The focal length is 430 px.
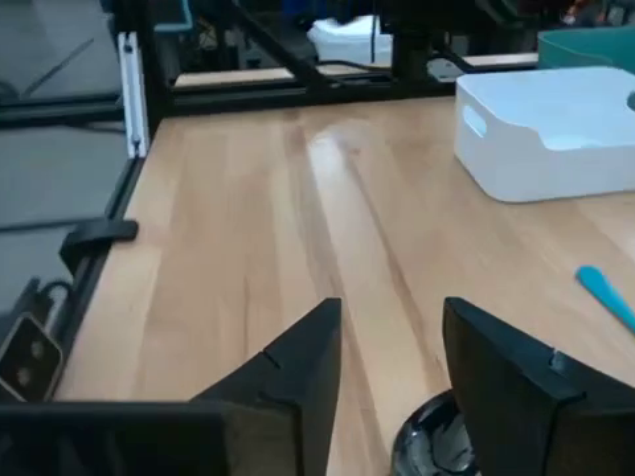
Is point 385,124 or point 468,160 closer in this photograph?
point 468,160

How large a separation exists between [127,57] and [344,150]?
28.1 cm

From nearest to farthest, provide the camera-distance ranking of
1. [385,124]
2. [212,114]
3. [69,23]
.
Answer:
[385,124] < [212,114] < [69,23]

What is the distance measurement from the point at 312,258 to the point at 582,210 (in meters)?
0.257

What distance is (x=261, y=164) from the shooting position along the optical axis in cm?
47.5

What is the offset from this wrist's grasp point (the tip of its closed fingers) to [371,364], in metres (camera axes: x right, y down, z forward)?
(0.014, 0.060, 0.156)

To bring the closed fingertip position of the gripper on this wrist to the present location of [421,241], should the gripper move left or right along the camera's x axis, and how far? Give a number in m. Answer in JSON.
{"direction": "right", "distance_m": 0.069}

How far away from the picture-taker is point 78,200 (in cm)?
201.9

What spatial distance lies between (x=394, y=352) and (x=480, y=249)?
0.131 metres

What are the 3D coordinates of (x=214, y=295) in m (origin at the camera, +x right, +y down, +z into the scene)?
(-0.075, 0.042, 0.320)

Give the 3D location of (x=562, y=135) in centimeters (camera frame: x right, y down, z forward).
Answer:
(28.7, -12.0, 47.5)

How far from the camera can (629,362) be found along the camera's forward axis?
0.250 m

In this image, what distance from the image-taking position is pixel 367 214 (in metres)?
0.390

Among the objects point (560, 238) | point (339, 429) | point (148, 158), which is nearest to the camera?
point (339, 429)

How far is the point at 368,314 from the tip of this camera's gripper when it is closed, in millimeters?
192

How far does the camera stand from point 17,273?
1616 mm

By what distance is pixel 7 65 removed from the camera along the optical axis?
330.6 centimetres

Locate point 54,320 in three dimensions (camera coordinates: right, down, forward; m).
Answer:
(-0.174, 0.055, 0.295)

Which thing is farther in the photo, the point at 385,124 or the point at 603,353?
the point at 385,124

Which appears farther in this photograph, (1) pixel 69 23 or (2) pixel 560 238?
(1) pixel 69 23

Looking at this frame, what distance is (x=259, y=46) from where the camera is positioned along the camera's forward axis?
1.811 ft

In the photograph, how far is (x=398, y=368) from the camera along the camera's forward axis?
0.260 m

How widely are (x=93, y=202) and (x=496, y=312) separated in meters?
2.052

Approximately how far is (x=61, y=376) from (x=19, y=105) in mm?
486

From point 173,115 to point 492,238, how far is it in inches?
17.68

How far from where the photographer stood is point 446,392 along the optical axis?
222 mm

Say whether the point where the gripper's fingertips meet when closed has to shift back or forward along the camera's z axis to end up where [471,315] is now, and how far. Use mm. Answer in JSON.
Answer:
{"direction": "back", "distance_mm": 18}
